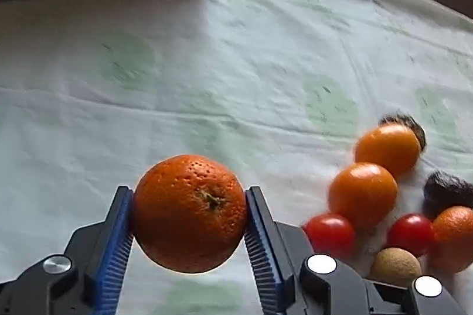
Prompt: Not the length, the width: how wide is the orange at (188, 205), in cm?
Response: Approximately 4 cm.

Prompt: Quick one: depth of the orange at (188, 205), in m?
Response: The depth is 0.10 m.

